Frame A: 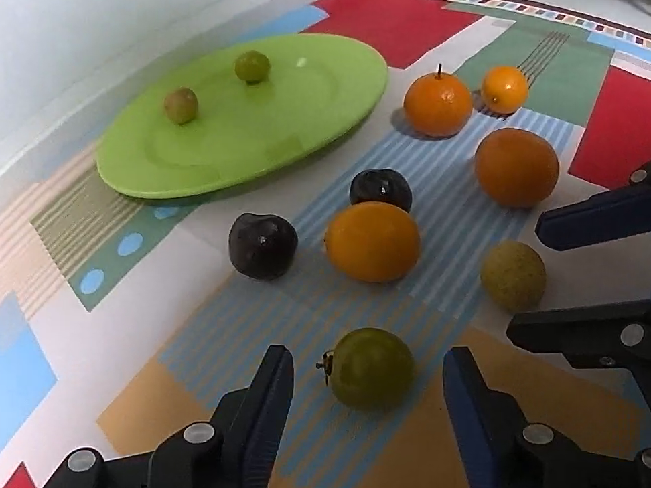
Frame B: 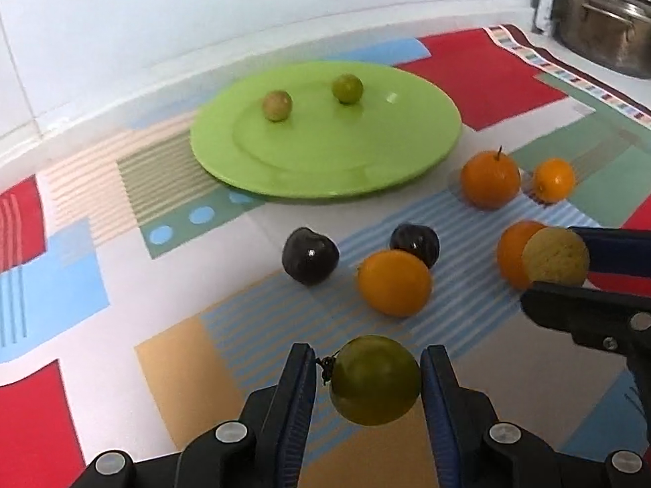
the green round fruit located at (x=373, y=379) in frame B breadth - 1 inch
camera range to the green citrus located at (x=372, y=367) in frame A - 5 inches
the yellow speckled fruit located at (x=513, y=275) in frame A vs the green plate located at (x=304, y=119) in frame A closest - the yellow speckled fruit
